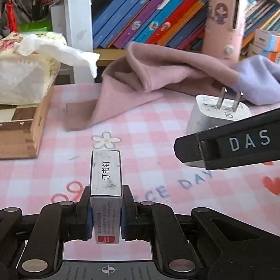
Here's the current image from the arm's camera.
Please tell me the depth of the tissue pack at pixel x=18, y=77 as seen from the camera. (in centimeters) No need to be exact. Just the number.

30

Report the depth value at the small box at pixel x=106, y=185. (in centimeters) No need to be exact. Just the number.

11

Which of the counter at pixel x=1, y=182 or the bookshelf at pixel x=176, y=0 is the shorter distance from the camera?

counter

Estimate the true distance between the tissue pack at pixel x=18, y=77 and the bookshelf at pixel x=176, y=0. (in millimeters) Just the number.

382

